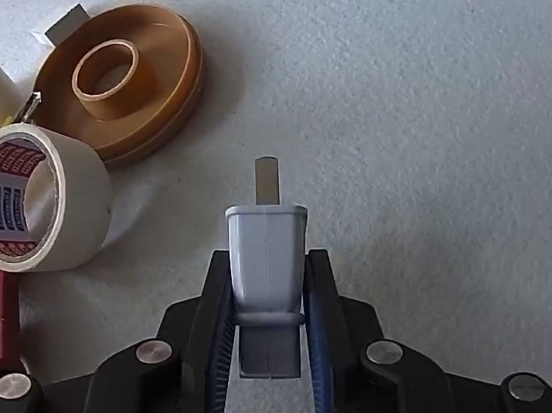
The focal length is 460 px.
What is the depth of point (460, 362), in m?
0.121
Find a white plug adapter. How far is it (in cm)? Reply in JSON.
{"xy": [267, 255], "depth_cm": 9.3}
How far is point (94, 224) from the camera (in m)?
0.148
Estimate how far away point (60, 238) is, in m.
0.133
